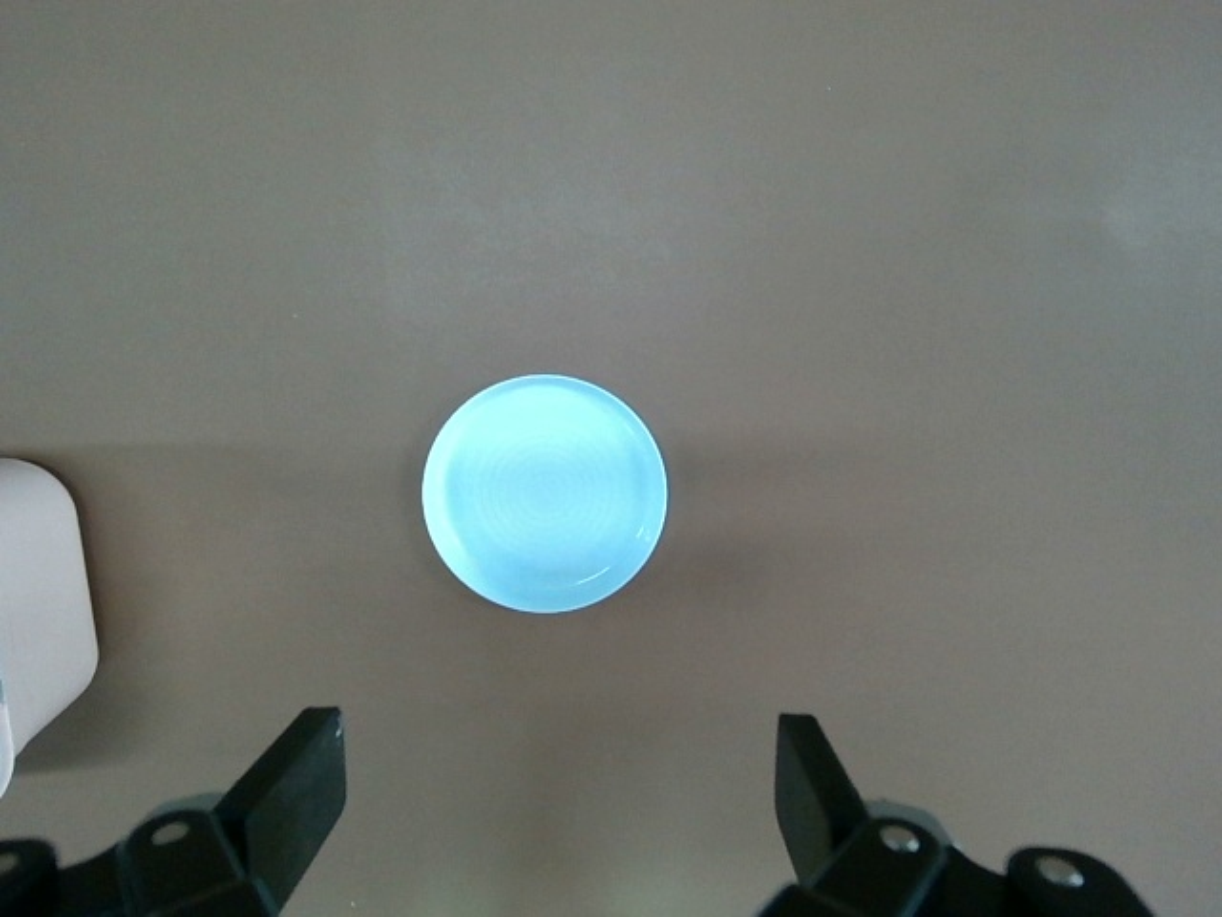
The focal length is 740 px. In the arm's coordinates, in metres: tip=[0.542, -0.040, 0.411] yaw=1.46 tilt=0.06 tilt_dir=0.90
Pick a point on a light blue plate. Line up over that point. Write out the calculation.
Light blue plate: at (545, 472)
Where the gripper would land: (570, 461)
Error right in the image ≈ -0.019 m
Error up in the image ≈ -0.008 m
Image right, in the arm's axes = (cos(yaw), sin(yaw)) = (cos(1.46), sin(1.46)) = (0.111, 0.994)
Image up, in the arm's axes = (-sin(yaw), cos(yaw)) = (-0.994, 0.111)
Move = error right × image right + error up × image up = -0.019 × (0.111, 0.994) + (-0.008) × (-0.994, 0.111) = (0.006, -0.020) m
New position = tip + move = (0.542, -0.040) + (0.006, -0.020) = (0.548, -0.060) m
Distance to move = √(0.006² + (-0.020)²) = 0.021 m
Lined up already (within 0.02 m)? 0.021 ≥ 0.02, so no
